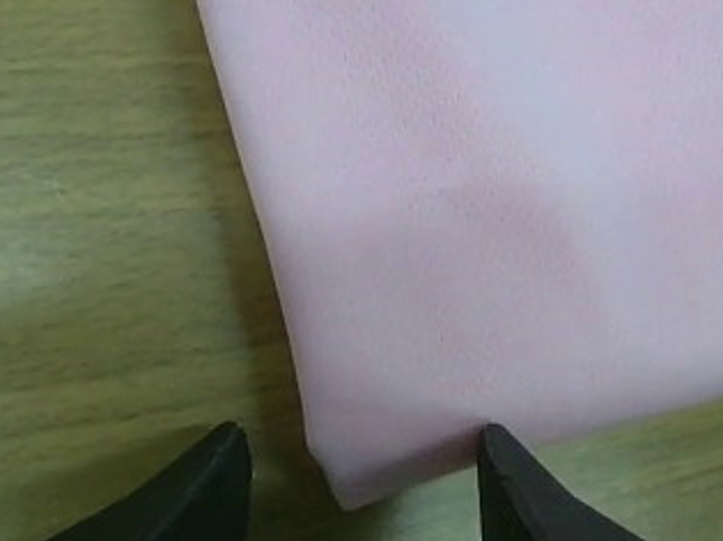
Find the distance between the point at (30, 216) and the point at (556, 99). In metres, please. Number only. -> 0.093
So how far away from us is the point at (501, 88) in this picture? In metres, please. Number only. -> 0.162
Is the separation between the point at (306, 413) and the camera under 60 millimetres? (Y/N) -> N.
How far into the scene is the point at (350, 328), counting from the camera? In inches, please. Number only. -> 6.1
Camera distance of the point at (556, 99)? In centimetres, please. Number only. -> 16.6
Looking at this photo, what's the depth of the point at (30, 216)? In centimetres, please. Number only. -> 14.6
